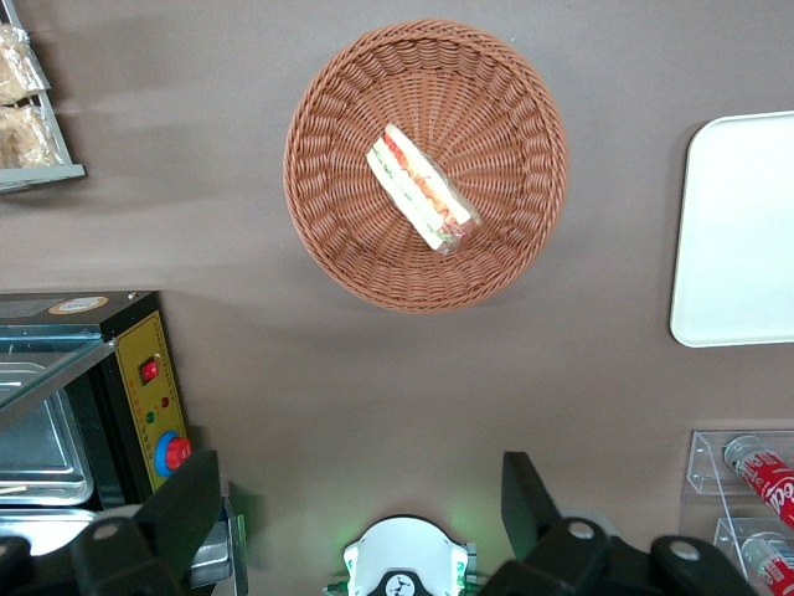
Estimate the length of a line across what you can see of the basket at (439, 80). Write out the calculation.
Actual size: about 29.1 cm
Opposite edges: (284, 166), (566, 166)
Size in pixels = 566 - 284 = 282 px
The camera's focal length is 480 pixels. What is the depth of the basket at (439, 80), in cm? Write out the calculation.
Depth = focal length * actual size / size in pixels = 480 * 29.1 / 282 = 49.5 cm
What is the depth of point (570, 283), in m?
0.58
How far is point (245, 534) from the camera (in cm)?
75.0
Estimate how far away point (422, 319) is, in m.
0.61
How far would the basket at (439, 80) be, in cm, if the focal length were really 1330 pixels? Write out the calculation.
Depth = focal length * actual size / size in pixels = 1330 * 29.1 / 282 = 137.2 cm
